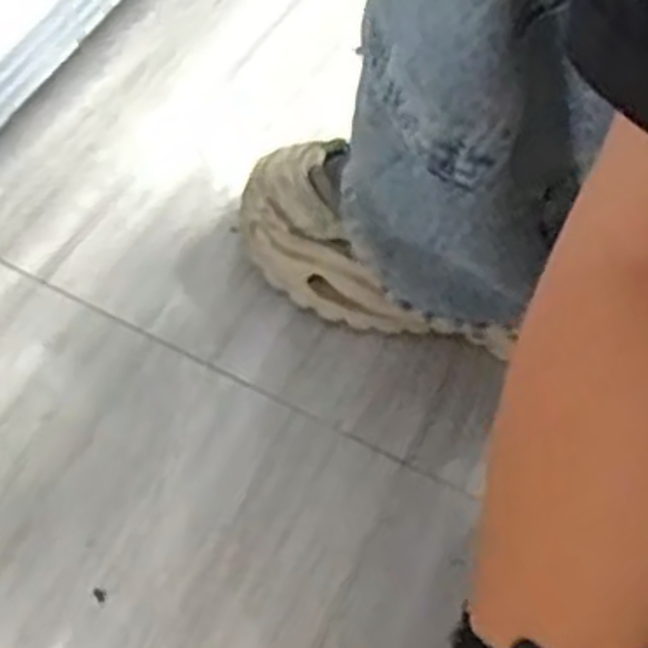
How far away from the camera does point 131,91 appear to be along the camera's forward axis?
29.25 inches

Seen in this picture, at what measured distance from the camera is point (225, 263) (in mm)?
677

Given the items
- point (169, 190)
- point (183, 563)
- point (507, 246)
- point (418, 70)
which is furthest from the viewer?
point (169, 190)

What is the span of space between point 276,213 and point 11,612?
0.282 meters

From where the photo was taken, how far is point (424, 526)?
58.8cm

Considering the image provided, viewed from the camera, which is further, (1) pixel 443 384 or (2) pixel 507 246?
(1) pixel 443 384

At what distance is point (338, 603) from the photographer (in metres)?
0.557

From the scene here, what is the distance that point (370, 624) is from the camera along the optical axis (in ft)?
1.812

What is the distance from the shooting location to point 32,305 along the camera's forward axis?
62.6 centimetres

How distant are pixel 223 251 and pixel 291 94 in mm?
161

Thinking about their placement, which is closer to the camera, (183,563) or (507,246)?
(507,246)

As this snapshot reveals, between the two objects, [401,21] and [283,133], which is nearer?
[401,21]

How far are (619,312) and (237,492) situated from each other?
0.301m

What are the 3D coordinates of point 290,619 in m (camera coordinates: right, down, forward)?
(-0.019, 0.158, 0.547)

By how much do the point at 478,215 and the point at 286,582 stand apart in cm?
22.5

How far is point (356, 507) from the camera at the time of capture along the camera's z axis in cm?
58.9

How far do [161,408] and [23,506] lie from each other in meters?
0.098

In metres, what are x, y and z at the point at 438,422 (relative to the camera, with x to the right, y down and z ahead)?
(0.067, 0.059, 0.624)

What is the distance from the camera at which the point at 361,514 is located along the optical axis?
58.7 centimetres

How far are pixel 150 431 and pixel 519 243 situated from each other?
23.4 cm

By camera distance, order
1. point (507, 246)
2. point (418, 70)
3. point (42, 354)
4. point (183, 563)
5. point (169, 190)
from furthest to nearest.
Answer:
point (169, 190) > point (42, 354) > point (183, 563) > point (507, 246) > point (418, 70)

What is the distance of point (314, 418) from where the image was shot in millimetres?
615

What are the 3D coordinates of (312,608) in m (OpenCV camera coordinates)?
(-0.007, 0.153, 0.552)
